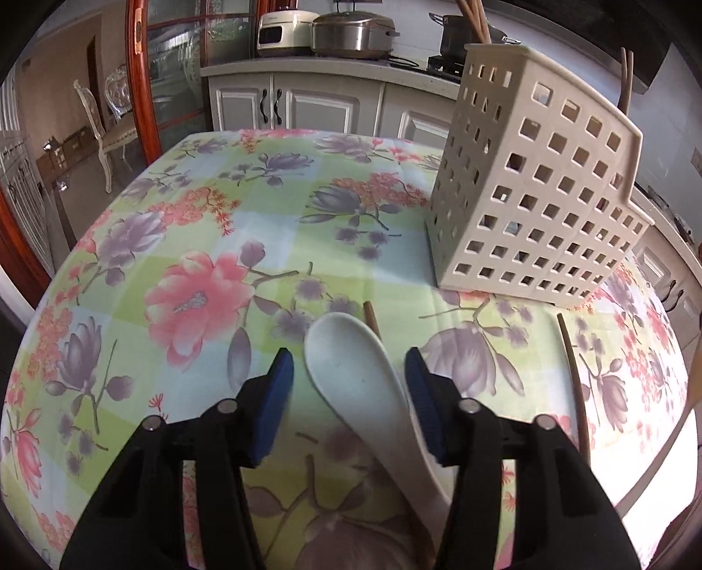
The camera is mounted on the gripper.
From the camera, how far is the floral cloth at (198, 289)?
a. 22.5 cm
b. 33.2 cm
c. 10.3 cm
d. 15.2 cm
d
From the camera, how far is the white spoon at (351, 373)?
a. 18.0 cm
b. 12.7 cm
b
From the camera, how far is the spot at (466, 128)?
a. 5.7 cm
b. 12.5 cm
b
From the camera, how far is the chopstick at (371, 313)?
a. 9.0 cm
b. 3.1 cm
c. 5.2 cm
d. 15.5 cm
d
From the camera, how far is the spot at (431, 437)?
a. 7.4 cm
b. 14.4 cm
a
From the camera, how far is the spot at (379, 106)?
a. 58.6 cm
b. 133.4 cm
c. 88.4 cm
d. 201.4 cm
a
